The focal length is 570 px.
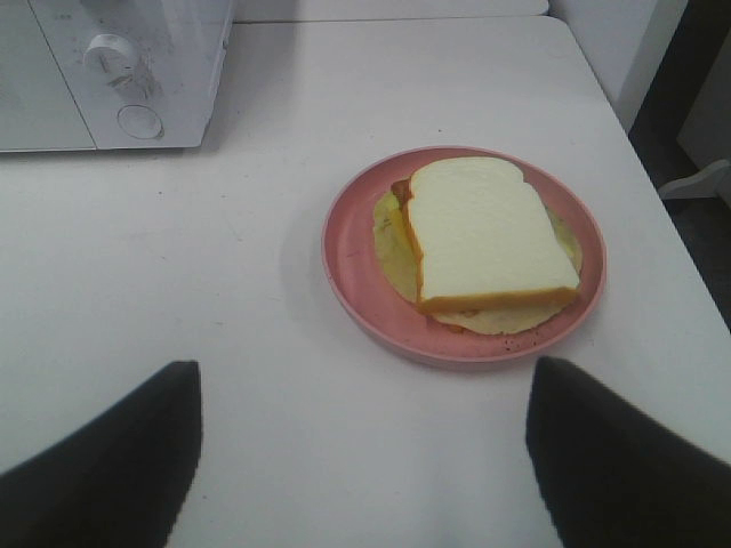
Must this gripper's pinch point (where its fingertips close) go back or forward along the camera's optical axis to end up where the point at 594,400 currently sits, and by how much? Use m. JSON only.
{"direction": "back", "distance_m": 0.023}

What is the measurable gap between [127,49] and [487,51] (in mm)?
390

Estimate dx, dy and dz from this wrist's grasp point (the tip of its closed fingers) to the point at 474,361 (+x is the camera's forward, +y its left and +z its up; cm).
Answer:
(24.5, -7.0, -3.9)

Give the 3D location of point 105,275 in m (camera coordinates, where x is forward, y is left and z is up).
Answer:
(0.446, 0.201, -0.018)

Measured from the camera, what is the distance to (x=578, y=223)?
44.7 cm

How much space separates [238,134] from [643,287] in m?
0.382

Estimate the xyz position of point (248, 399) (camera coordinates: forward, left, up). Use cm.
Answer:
(38.0, 7.8, -9.8)

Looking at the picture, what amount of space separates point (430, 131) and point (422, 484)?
33.5 centimetres

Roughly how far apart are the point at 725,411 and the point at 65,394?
43.4 cm

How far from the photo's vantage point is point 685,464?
79mm

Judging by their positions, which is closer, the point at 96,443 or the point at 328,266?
the point at 96,443

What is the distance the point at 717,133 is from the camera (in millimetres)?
1468

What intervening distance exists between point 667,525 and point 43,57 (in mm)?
501

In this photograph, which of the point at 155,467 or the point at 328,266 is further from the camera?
the point at 328,266

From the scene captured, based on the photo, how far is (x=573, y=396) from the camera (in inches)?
3.92

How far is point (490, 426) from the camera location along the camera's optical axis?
0.368 meters

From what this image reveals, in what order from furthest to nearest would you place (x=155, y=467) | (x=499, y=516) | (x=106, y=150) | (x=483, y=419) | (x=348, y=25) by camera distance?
(x=348, y=25)
(x=106, y=150)
(x=483, y=419)
(x=499, y=516)
(x=155, y=467)

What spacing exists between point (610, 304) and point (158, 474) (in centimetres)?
39.7

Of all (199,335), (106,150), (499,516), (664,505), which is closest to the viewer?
(664,505)

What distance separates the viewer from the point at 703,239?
1.460m

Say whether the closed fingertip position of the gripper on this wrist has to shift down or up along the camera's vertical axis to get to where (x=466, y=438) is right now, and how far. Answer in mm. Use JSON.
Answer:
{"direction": "down", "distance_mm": 87}

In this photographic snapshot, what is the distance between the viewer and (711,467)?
78 millimetres

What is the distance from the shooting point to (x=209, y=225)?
47.8cm

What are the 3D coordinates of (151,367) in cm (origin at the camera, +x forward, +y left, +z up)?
(39.6, 14.7, -7.9)

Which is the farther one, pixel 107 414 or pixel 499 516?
pixel 499 516

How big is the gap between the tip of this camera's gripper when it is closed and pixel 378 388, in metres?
0.270

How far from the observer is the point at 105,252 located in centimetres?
46.1
